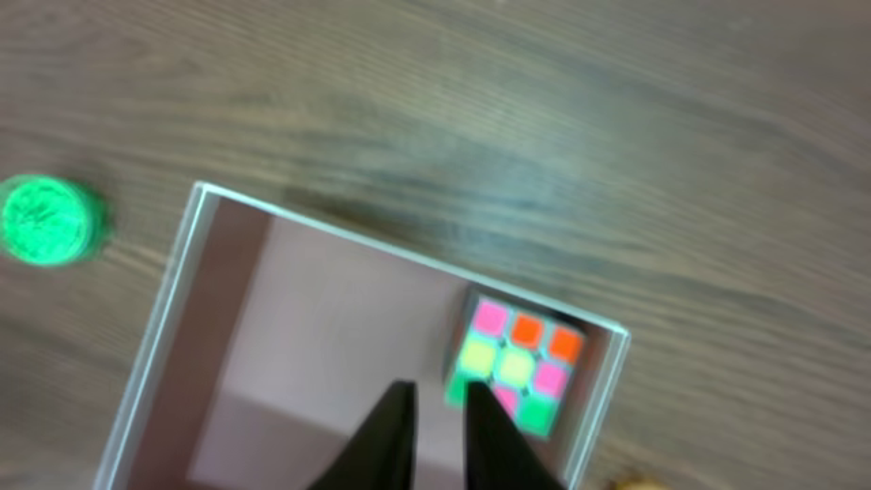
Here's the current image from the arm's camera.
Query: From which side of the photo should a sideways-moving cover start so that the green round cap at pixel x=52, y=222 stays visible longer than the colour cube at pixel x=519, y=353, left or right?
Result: Right
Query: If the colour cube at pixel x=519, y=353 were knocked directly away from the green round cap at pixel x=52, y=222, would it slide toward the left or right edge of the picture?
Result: Right
